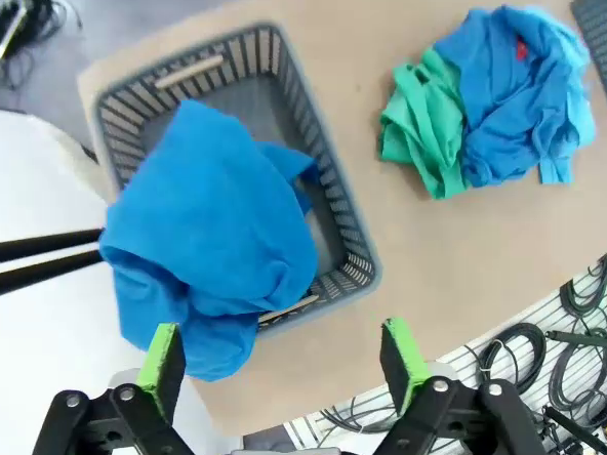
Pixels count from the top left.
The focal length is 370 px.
<question>Report the depth difference of the spot at pixel column 220, row 404 with respect to the spot at pixel column 264, row 155.</question>
<answer>10.3cm.</answer>
<question>Report the depth difference of the spot at pixel column 106, row 49 with respect to the spot at pixel column 570, row 400.</question>
<answer>56.5cm.</answer>
<question>Report the depth difference of the spot at pixel column 125, row 68 with respect to the spot at pixel column 238, row 44.</question>
<answer>9.1cm.</answer>
<question>If I drew a straight line from the spot at pixel column 220, row 404 to the spot at pixel column 264, row 155, how long would it be?</question>
<answer>36.2cm.</answer>
<question>In three-dimensional space, how far apart are the spot at pixel column 125, row 68 and the spot at pixel column 238, row 44?</question>
<answer>20.6cm.</answer>
<question>How far from the spot at pixel column 106, row 49 is the spot at pixel column 570, row 400?</question>
<answer>199.1cm.</answer>
<question>Report the depth value at the spot at pixel column 377, row 145.</question>
<answer>48.3cm.</answer>
